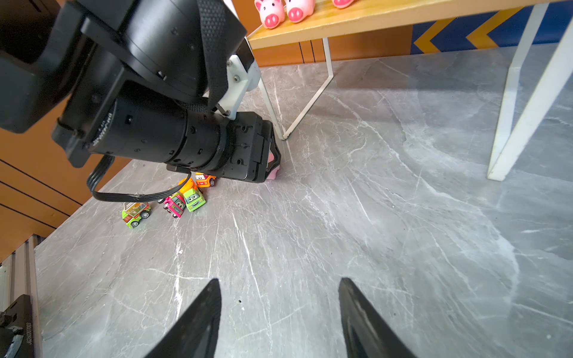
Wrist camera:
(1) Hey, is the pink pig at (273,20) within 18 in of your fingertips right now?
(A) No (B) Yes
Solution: B
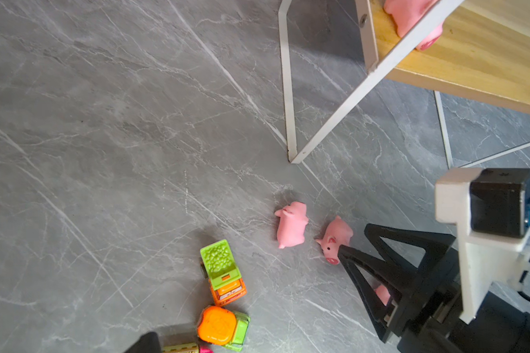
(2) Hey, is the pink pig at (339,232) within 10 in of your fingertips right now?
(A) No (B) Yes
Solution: B
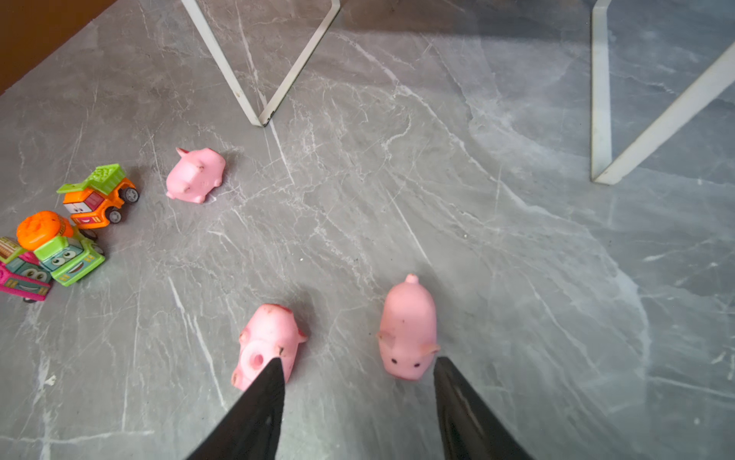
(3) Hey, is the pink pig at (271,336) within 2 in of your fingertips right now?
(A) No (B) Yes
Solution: A
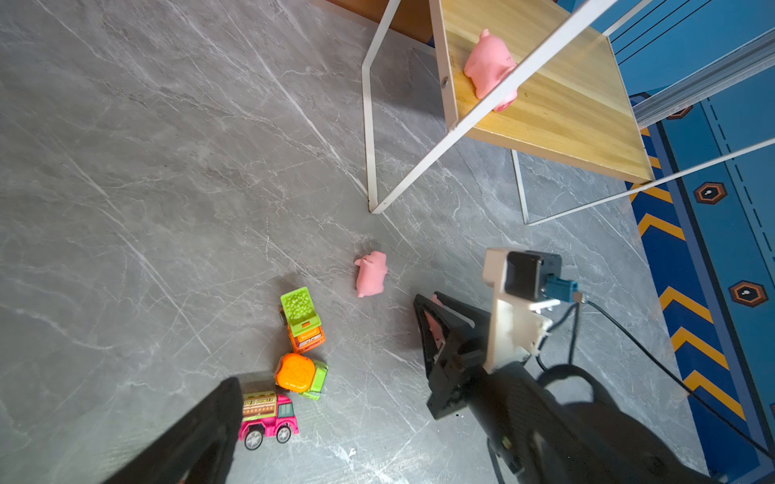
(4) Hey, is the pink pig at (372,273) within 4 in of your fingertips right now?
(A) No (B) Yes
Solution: A
